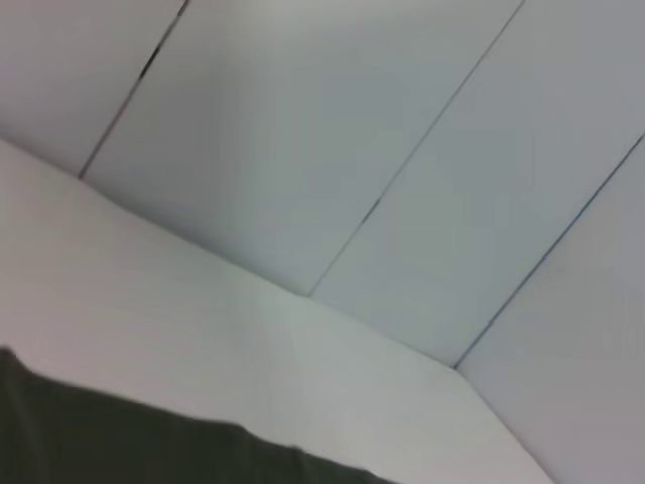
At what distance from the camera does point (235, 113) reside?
82.8cm

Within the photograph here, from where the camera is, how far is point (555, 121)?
102.3 centimetres

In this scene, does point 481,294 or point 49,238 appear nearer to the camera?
point 49,238

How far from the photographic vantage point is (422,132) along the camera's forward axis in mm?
940

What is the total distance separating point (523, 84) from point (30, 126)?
711 mm

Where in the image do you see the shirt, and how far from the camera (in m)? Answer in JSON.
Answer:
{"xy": [120, 445], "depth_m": 0.421}

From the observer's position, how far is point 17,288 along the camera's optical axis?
1.661 feet

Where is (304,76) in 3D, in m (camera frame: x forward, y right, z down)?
(0.836, -0.015, -0.231)

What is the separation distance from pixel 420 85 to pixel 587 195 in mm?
433

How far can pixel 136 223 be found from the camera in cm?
79.7

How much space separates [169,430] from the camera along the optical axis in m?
0.47

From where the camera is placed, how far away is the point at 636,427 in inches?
36.39

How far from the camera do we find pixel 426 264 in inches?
41.84

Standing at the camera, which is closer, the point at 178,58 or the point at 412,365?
the point at 178,58

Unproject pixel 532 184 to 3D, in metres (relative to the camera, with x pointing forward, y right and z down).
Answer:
(1.067, 0.374, -0.108)

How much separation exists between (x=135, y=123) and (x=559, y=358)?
784mm

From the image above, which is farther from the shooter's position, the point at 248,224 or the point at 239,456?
the point at 248,224

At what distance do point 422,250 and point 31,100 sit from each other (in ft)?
2.07
